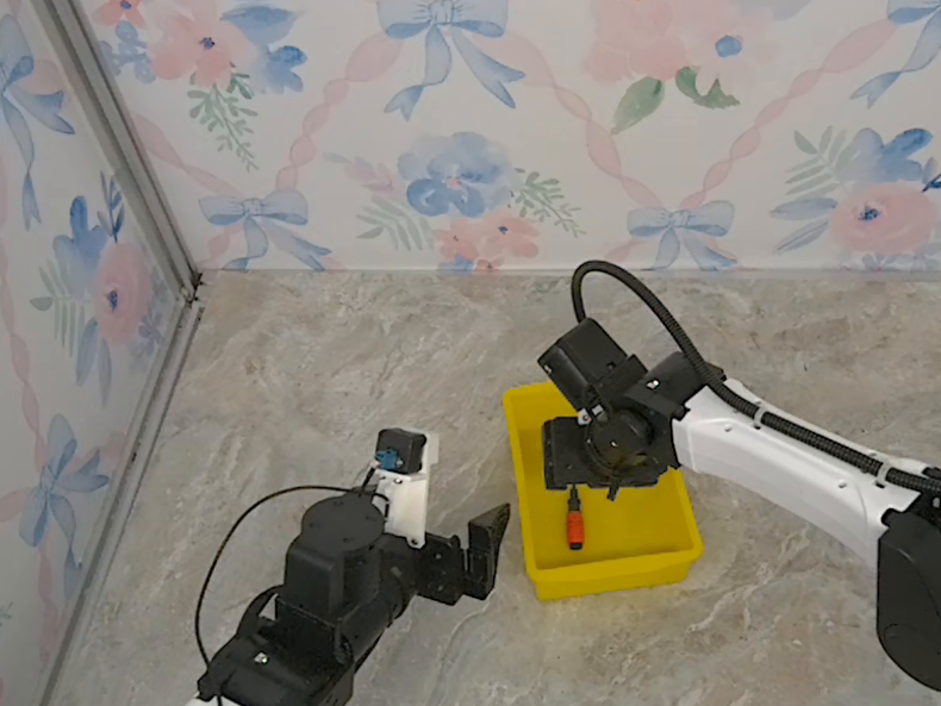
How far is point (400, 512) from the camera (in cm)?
70.2
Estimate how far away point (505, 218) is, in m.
1.187
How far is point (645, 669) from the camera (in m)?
0.890
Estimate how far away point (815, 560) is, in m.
0.961
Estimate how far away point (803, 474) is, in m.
0.589
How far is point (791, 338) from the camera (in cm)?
116.3
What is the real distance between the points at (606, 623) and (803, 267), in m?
0.604
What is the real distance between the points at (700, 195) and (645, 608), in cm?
53.9
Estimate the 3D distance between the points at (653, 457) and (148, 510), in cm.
62.4
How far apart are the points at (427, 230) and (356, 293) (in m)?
0.128
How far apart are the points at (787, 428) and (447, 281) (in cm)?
70.1
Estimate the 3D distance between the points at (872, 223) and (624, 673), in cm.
68.9
